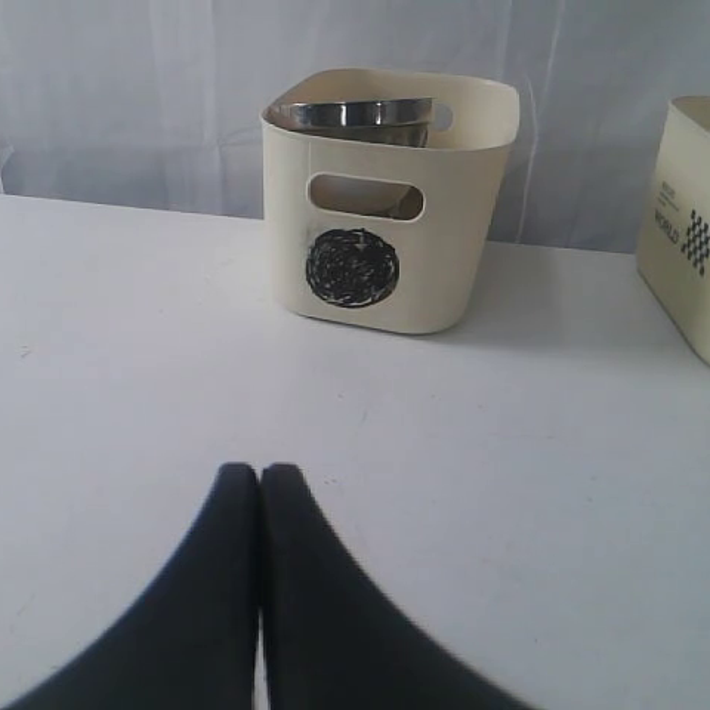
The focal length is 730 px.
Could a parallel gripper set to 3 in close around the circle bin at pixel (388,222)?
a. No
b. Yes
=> a
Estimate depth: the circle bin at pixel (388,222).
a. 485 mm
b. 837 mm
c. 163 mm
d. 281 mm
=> a
